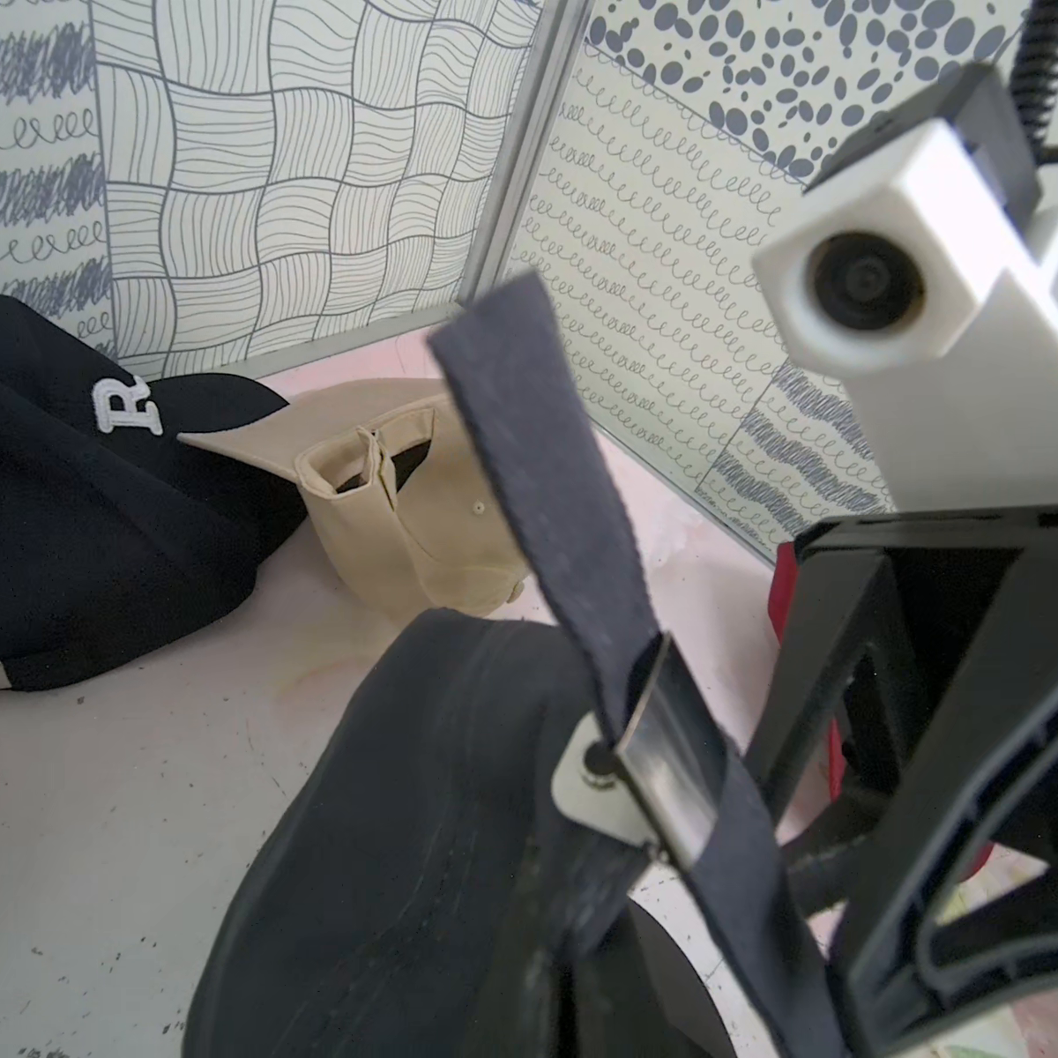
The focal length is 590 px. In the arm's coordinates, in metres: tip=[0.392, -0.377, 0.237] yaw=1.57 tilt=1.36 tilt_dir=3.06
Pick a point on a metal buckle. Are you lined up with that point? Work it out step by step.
Metal buckle: pixel (665, 741)
Spot straight below the gripper: (566, 850)
Error right in the picture ≈ -0.002 m
Error up in the picture ≈ -0.002 m
Picture right, in the arm's axes = (cos(yaw), sin(yaw)) = (cos(1.57), sin(1.57)) = (0.001, 1.000)
Picture up, in the arm's axes = (-sin(yaw), cos(yaw)) = (-1.000, 0.001)
Move = error right * picture right + error up * picture up = -0.002 * (0.001, 1.000) + (-0.002) * (-1.000, 0.001) = (0.002, -0.002) m
Goal = tip + move = (0.392, -0.377) + (0.002, -0.002) = (0.394, -0.379) m
Length of the move = sqrt(0.002^2 + (-0.002)^2) = 0.003 m
Lined up (within 0.02 m)? 0.003 < 0.02, so yes
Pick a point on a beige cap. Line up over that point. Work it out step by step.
Beige cap: pixel (391, 495)
Spot straight below the gripper: (566, 850)
Error right in the picture ≈ -0.049 m
Error up in the picture ≈ 0.175 m
Picture right, in the arm's axes = (cos(yaw), sin(yaw)) = (cos(1.57), sin(1.57)) = (0.001, 1.000)
Picture up, in the arm's axes = (-sin(yaw), cos(yaw)) = (-1.000, 0.001)
Move = error right * picture right + error up * picture up = -0.049 * (0.001, 1.000) + 0.175 * (-1.000, 0.001) = (-0.175, -0.049) m
Goal = tip + move = (0.392, -0.377) + (-0.175, -0.049) = (0.217, -0.426) m
Length of the move = sqrt((-0.175)^2 + (-0.049)^2) = 0.182 m
Already lined up (within 0.02 m)? 0.182 >= 0.02, so no
